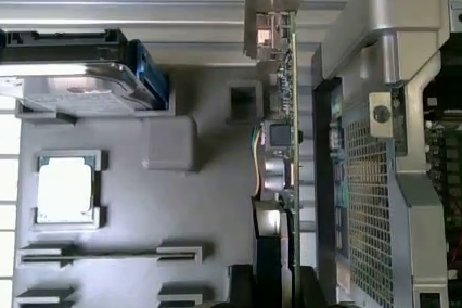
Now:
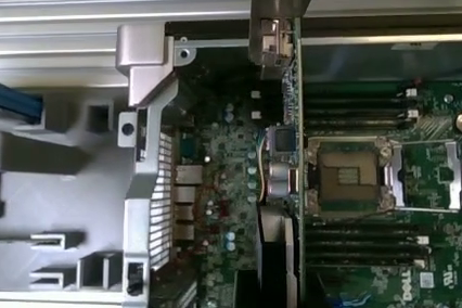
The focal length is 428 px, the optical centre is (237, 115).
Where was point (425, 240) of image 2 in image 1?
out of view
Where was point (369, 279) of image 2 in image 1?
out of view
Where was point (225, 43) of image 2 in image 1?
out of view
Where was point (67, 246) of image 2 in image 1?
[203, 261]
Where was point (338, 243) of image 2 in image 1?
out of view
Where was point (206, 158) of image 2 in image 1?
hidden
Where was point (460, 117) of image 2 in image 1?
out of view
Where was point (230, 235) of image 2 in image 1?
hidden
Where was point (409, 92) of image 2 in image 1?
out of view
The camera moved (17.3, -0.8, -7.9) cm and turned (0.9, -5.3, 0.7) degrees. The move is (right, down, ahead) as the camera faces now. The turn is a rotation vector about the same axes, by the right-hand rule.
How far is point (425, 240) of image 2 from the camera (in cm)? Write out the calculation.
Same point in image 1: out of view, so can't triangulate
Depth by eye ≈ 37.7 cm
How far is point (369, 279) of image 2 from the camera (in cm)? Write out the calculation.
Same point in image 1: out of view, so can't triangulate
Depth by eye ≈ 39.3 cm
